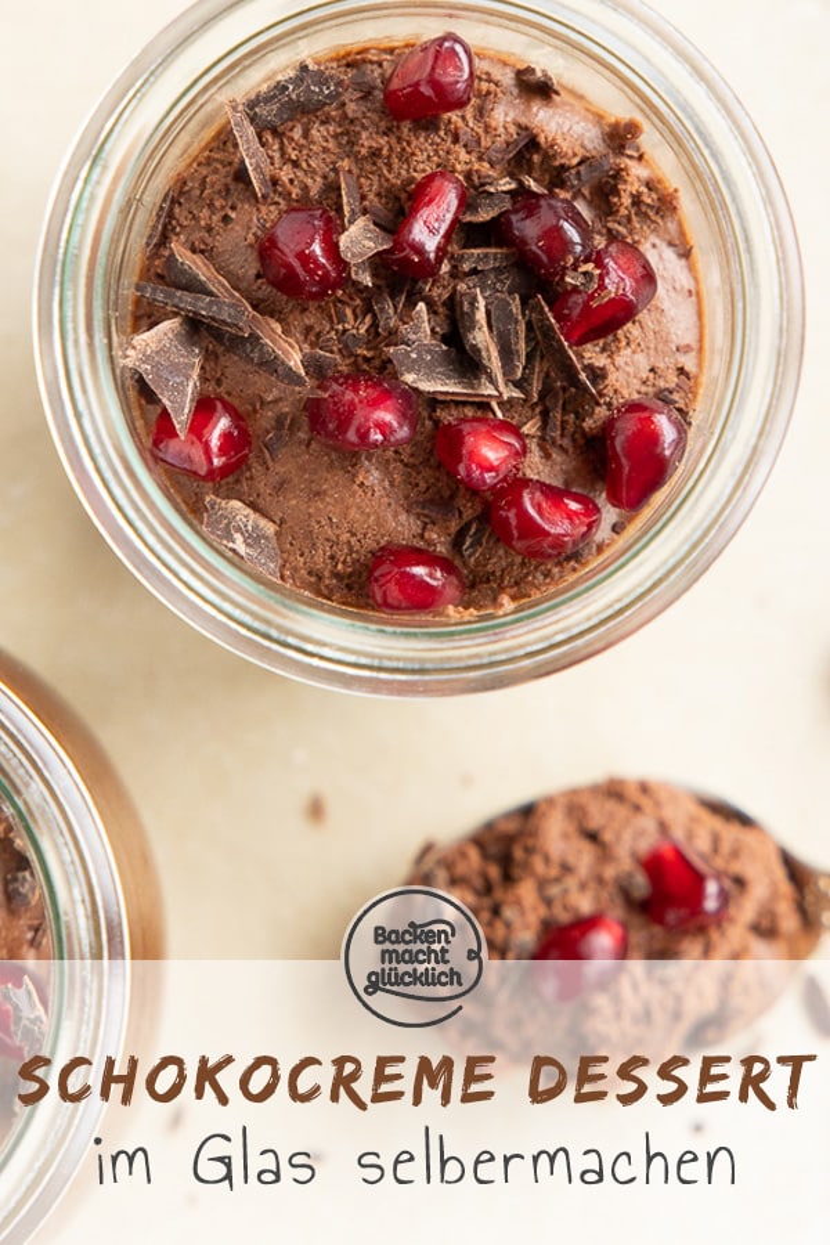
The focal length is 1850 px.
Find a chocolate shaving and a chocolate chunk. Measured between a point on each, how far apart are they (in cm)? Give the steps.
Chocolate shaving: at (259, 325), depth ≈ 16.3 cm
Chocolate chunk: at (443, 372), depth ≈ 16.3 cm
Gap across the image ≈ 1.7 cm
Depth gap = 16.3 - 16.3 = 0.0 cm
Total distance = sqrt(gap across the image^2 + depth gap^2) = sqrt(1.7^2 + 0.0^2) = 1.7 cm
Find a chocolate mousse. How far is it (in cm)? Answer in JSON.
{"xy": [415, 329], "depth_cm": 16.2}
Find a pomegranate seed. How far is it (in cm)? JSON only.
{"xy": [363, 411], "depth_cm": 16.2}
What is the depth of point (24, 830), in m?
0.179
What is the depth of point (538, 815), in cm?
19.9
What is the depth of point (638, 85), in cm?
17.5
